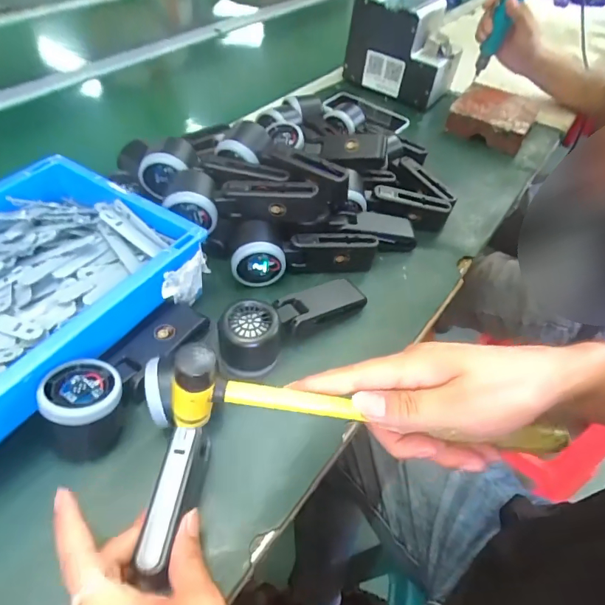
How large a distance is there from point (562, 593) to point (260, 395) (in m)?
0.276

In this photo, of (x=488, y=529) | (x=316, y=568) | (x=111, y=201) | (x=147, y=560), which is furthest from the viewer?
(x=316, y=568)

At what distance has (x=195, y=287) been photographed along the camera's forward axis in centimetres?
45.1

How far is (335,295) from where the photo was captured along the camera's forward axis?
1.518 feet

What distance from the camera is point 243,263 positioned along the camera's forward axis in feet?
1.535

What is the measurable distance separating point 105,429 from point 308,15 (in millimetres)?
1551

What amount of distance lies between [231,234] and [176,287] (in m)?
0.104

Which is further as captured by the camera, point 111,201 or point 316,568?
point 316,568

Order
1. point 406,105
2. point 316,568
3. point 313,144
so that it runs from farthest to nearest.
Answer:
point 406,105 → point 316,568 → point 313,144

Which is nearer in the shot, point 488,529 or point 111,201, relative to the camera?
point 111,201

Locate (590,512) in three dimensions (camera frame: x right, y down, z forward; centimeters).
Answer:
(25.1, 18.3, 38.4)

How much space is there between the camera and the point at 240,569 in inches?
12.36

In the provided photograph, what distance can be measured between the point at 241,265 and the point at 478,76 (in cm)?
71.1

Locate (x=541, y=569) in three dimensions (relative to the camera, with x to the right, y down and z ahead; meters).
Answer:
(0.187, 0.209, 0.343)

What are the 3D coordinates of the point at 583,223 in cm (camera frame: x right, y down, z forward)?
(49.4, -13.8, 77.2)

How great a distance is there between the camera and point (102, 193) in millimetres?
461

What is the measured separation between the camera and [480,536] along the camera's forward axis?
19.73 inches

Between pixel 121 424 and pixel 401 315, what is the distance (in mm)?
309

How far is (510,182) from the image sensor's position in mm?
695

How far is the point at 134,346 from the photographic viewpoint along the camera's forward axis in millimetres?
398

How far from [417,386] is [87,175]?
39.7cm

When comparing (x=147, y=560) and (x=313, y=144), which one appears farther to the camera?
(x=313, y=144)

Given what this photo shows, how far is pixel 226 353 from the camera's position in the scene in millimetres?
411
